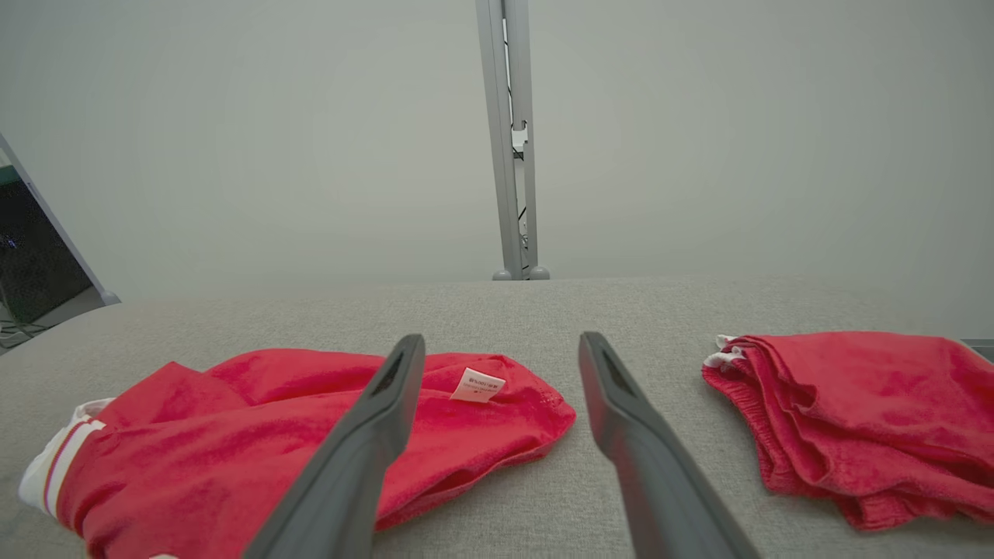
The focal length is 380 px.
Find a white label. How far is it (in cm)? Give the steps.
Position in the image: (476, 384)
Opposite edges: (458, 382), (495, 395)
Size in the image = √((495 - 458)² + (395 - 382)²) = 39 px
Actual size ≈ 2.5 cm
Distance = focal length · actual size / size in the image = 380 · 2.5 / 39 = 24.4 cm
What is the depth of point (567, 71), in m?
0.57
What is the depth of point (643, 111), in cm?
58.9
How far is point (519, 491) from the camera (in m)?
0.21
